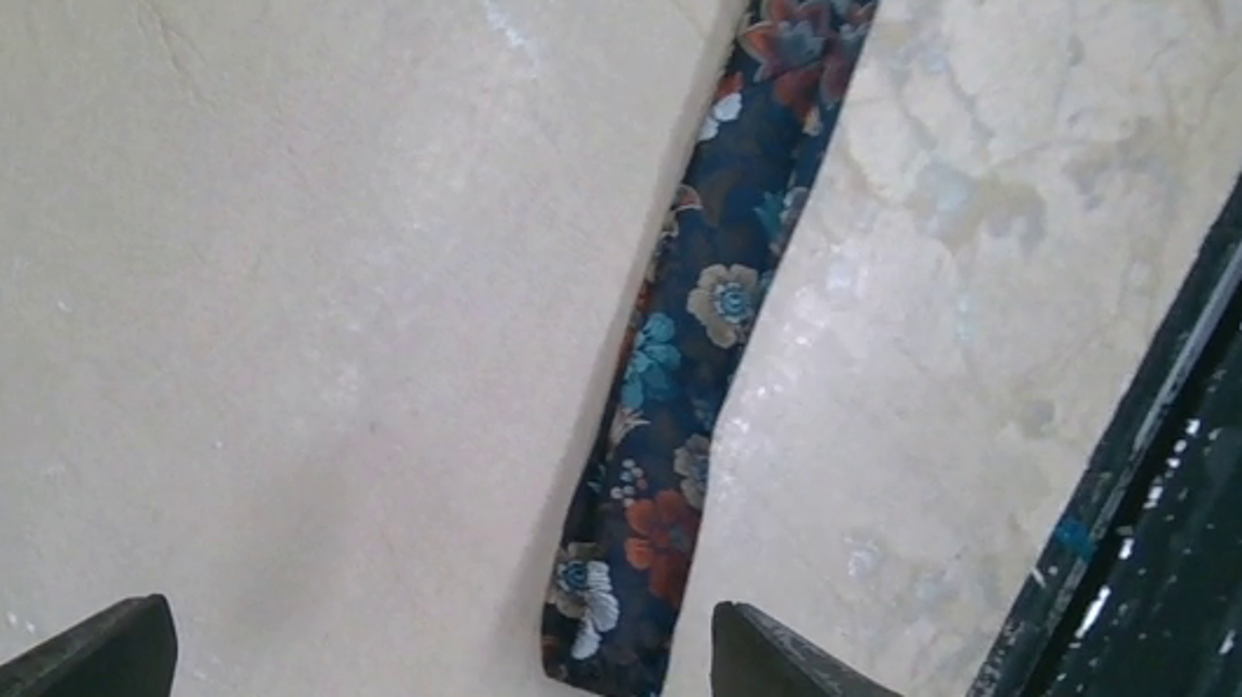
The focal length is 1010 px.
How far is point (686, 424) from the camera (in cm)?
28.7
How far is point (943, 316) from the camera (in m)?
0.32
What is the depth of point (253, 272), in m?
0.29
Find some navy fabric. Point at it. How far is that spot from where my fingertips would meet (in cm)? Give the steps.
Where the fingertips would meet: pixel (437, 620), depth ≈ 14.8 cm
Navy fabric: pixel (787, 26), depth ≈ 29.5 cm
Forward = object depth − fingertip depth = 29.5 − 14.8 = 14.7 cm
Right of the fingertips ≈ 9.5 cm
Down from the fingertips ≈ -14.9 cm
Distance = √(forward² + right² + down²) = √(14.7² + 9.5² + (-14.9)²) = 23.0 cm
